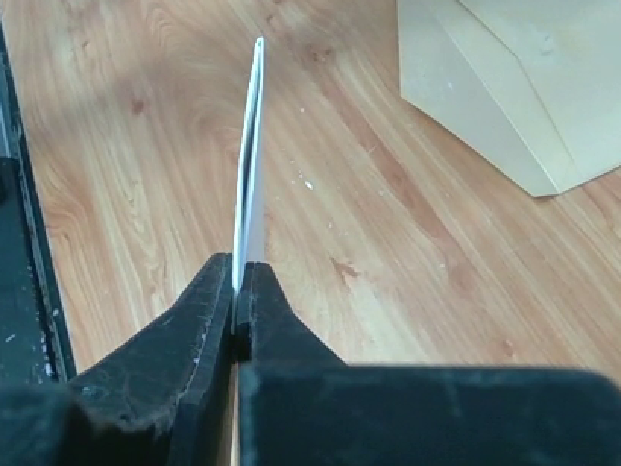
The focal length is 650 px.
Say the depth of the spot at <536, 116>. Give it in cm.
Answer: 43.5 cm
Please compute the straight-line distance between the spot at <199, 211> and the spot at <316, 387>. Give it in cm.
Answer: 46.7 cm
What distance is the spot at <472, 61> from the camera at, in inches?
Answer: 18.6 in
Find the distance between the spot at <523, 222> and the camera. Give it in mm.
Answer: 408 mm
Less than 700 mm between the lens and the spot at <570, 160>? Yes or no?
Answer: Yes
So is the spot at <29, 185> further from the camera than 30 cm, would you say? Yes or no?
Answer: Yes
